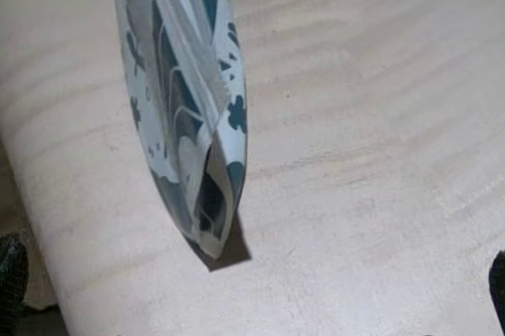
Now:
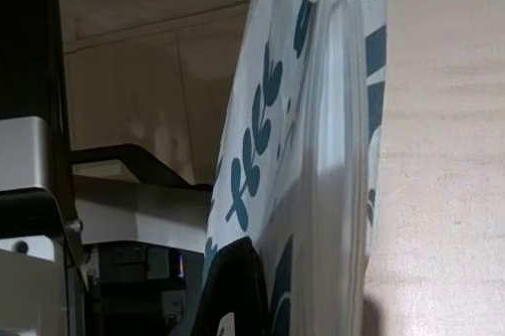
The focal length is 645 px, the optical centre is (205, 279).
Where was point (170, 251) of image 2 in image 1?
out of view
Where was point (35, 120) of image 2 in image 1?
out of view
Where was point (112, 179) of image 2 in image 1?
out of view
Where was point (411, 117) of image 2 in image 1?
[104, 88]
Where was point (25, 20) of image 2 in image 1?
out of view
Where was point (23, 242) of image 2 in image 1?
out of view
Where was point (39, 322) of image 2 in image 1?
out of view
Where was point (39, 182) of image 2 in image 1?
out of view
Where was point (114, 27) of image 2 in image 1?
out of view
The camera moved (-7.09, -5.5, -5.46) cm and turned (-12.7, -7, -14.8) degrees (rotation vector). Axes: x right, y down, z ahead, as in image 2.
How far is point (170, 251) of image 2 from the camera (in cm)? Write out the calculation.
Match in image 1: out of view, so can't triangulate
Depth ≈ 83.5 cm
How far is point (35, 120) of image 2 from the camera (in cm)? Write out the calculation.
Match in image 1: out of view, so can't triangulate
Depth ≈ 45.1 cm
